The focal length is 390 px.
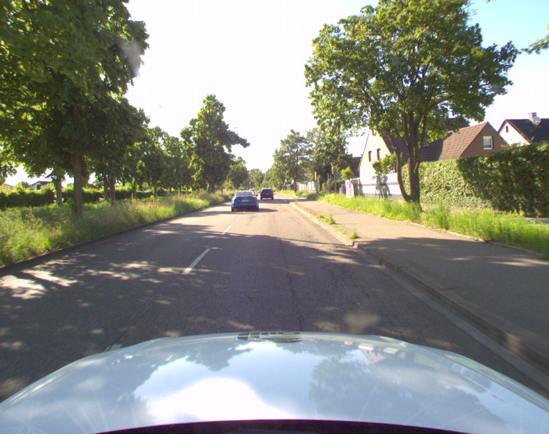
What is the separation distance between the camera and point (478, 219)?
967cm

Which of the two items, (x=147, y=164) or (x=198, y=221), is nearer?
(x=198, y=221)

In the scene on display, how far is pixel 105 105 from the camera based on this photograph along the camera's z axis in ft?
44.0

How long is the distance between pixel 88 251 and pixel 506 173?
545 inches

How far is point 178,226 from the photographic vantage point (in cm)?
1652

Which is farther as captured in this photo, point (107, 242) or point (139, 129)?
point (139, 129)

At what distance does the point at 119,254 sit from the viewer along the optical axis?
31.7ft

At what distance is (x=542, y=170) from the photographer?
12118 mm

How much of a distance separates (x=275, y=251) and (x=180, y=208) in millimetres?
15974

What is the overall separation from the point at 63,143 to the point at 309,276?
11.1 meters

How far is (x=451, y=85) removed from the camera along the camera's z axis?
11681mm

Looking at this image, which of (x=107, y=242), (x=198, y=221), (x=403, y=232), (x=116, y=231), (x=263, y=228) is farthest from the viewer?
(x=198, y=221)

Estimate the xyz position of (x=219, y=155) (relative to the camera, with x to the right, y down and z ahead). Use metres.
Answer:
(-7.15, -7.81, 48.73)

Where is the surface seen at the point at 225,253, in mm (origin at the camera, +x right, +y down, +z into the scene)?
(-1192, 828, 9198)

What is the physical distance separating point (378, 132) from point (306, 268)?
10127mm

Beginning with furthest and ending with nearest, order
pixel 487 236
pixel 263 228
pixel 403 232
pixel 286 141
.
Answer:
1. pixel 286 141
2. pixel 263 228
3. pixel 403 232
4. pixel 487 236

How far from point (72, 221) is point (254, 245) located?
6.22m

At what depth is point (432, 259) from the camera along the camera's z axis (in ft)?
23.7

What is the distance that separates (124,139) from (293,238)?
7124 millimetres

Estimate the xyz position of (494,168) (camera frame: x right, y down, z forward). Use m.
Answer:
(8.18, -1.83, 14.51)

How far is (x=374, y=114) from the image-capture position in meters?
15.5

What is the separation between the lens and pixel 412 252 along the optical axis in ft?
26.2

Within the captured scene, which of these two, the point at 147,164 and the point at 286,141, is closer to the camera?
the point at 147,164
